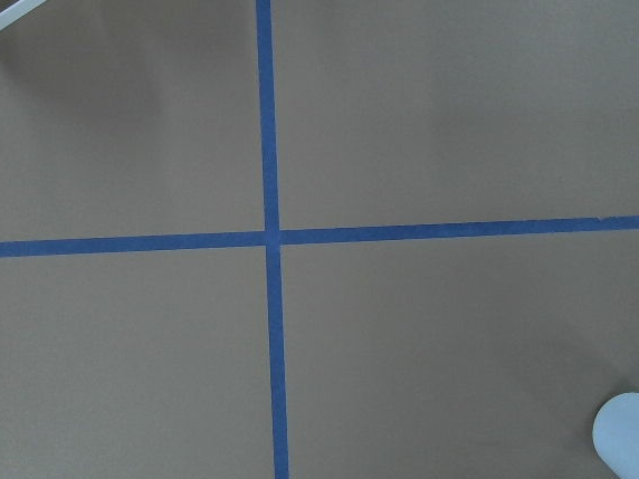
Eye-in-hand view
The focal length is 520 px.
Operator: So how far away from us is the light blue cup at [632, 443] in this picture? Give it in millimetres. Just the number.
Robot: 334
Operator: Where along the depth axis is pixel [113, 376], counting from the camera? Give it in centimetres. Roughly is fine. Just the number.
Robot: 34
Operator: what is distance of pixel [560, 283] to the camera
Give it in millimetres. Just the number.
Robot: 376
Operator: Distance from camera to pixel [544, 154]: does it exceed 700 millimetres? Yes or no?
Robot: No.
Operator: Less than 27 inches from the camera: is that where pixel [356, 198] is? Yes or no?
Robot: Yes.
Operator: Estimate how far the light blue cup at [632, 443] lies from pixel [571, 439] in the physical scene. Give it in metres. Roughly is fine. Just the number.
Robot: 0.05
